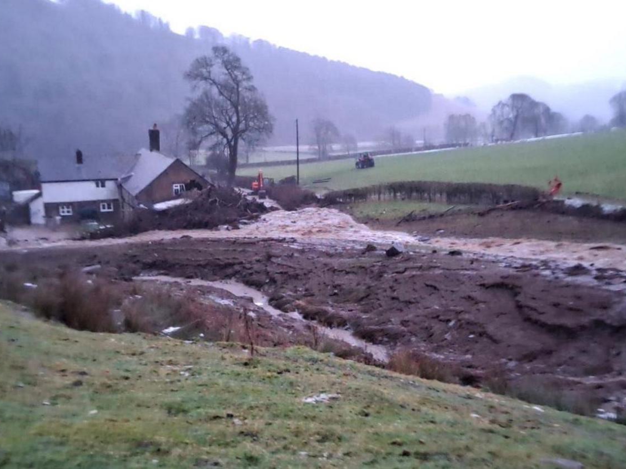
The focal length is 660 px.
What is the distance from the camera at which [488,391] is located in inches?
433

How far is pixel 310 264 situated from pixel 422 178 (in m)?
26.0

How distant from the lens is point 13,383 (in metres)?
6.79

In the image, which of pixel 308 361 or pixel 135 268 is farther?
pixel 135 268

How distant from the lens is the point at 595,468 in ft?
19.4

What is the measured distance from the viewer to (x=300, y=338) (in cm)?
1556

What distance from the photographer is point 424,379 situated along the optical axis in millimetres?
10991

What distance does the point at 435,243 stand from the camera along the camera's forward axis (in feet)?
113

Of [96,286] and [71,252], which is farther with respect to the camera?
[71,252]

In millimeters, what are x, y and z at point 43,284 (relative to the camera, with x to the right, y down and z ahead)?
(-6842, 1267, 16784)

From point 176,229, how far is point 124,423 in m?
46.2

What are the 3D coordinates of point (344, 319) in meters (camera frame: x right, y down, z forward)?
(1.02, 2.79, 21.73)

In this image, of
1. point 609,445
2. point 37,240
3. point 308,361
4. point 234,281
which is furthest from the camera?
point 37,240

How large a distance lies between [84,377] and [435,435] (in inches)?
155

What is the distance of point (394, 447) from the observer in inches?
229

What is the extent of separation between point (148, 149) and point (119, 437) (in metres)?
66.8

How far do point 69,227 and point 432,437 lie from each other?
51155 millimetres

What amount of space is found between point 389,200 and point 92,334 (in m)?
43.8

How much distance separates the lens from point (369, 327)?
66.7 feet

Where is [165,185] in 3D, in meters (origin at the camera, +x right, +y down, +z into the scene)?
(-13.43, -4.51, 60.41)

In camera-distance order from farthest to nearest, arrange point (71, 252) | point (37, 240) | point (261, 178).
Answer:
point (261, 178)
point (37, 240)
point (71, 252)

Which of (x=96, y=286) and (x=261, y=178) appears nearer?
(x=96, y=286)

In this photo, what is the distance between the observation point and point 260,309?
74.9 feet
